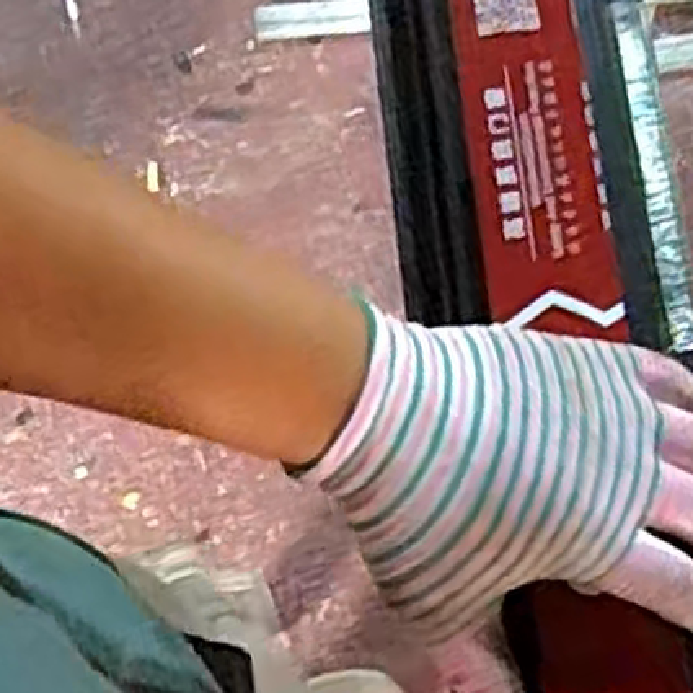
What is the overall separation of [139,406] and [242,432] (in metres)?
0.03

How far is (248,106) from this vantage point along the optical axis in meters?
1.60

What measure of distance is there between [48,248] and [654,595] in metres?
0.23

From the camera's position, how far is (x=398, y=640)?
1.37 meters

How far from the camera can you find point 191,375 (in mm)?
387

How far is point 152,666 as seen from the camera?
0.51m

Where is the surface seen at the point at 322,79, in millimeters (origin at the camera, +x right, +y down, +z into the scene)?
(-30, -342, 1585)

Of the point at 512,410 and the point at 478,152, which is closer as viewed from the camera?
the point at 512,410

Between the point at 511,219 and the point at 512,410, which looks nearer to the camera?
the point at 512,410

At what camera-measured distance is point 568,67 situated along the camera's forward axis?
19.42 inches

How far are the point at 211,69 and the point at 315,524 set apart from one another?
608 millimetres

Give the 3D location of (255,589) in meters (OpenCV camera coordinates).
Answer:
(-0.094, 0.253, 1.316)

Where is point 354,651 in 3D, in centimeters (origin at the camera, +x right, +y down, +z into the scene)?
(1.0, 33.6, 138.0)

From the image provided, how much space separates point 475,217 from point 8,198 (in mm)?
197

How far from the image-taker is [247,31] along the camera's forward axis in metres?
1.62

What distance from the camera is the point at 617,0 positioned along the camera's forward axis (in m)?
0.59

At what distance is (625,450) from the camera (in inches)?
16.74

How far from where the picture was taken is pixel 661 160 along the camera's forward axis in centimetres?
57.0

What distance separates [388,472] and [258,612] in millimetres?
913

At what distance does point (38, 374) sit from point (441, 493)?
13.3 cm
